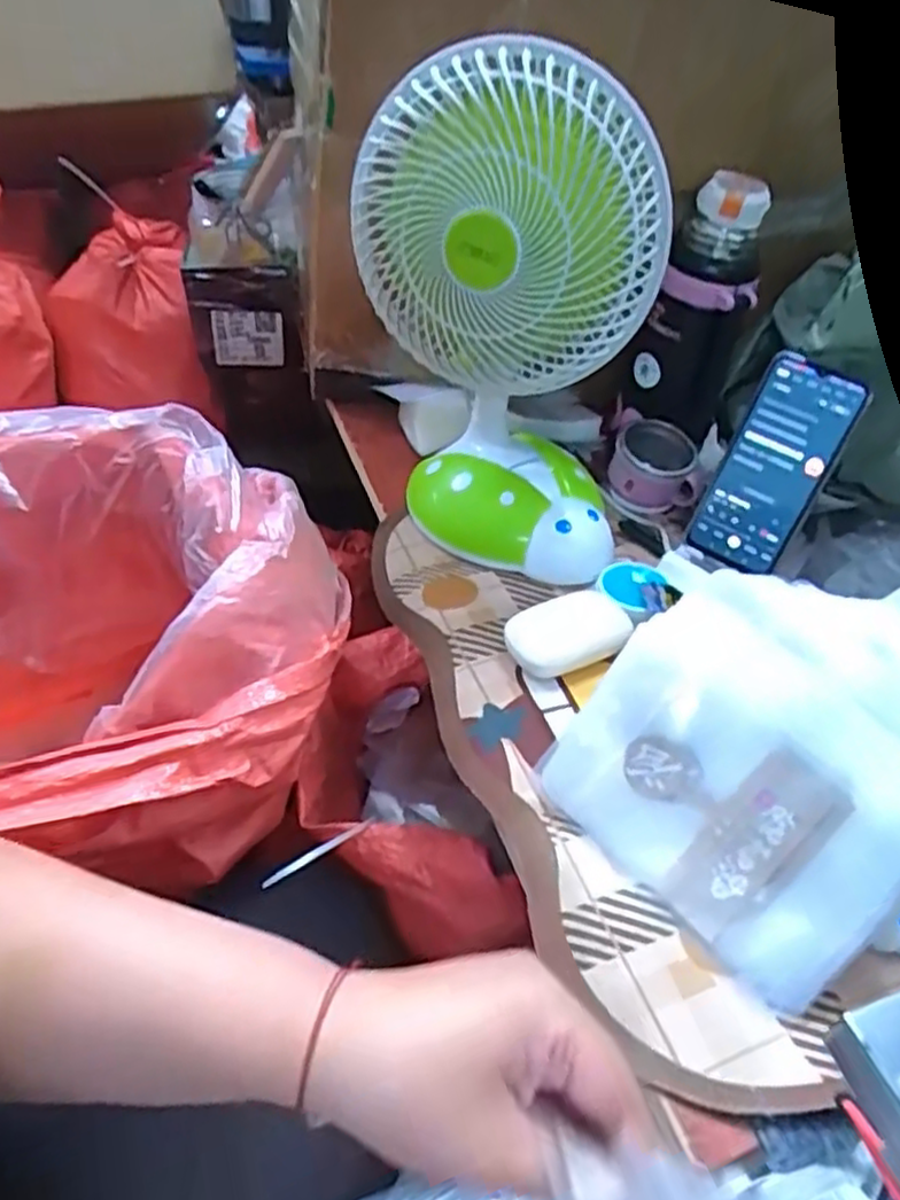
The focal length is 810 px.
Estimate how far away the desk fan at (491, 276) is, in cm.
59.1
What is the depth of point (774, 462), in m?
0.61
